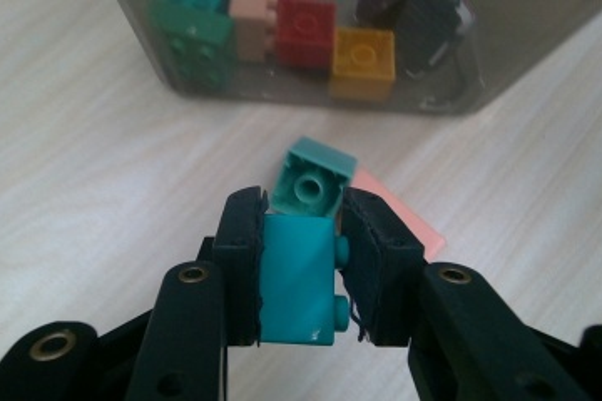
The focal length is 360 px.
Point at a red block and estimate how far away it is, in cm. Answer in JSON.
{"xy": [303, 45], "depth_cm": 16.1}
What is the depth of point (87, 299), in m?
0.170
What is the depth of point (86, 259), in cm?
17.6
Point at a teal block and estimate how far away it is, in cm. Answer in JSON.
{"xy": [303, 313], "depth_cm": 9.0}
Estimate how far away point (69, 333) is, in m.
0.061
